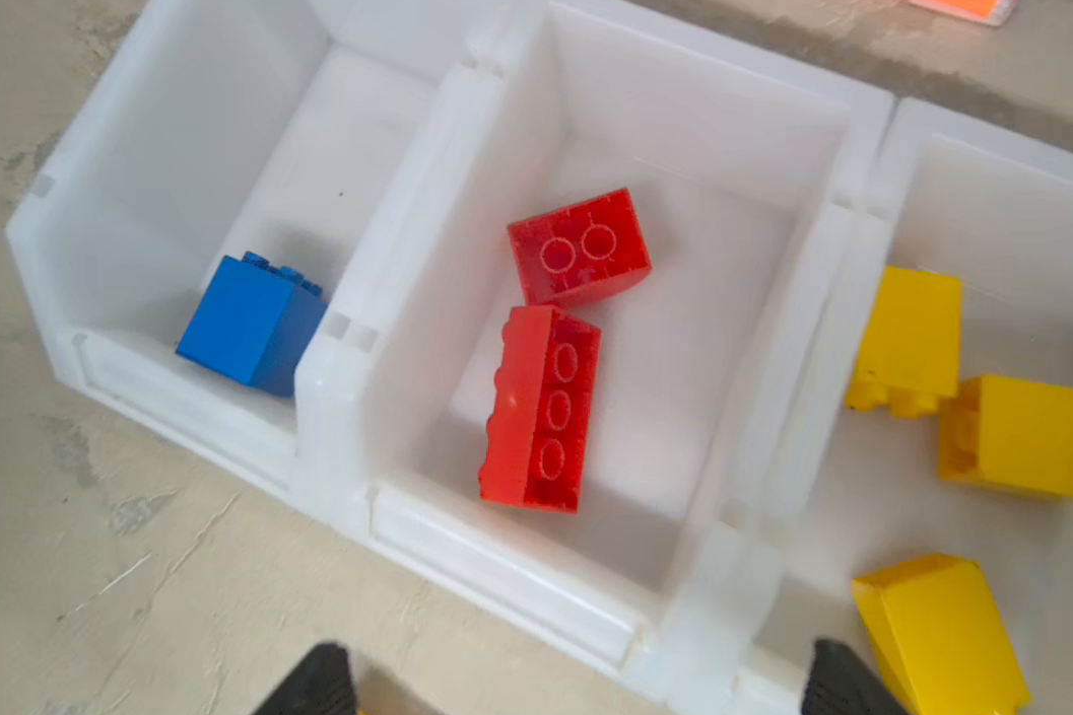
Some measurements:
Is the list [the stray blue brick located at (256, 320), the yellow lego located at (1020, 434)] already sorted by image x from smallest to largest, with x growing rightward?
yes

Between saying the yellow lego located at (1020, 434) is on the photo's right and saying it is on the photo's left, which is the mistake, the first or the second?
the second

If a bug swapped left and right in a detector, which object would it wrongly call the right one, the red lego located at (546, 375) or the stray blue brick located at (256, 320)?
the stray blue brick

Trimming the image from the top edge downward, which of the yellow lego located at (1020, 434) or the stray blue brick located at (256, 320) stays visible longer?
the yellow lego

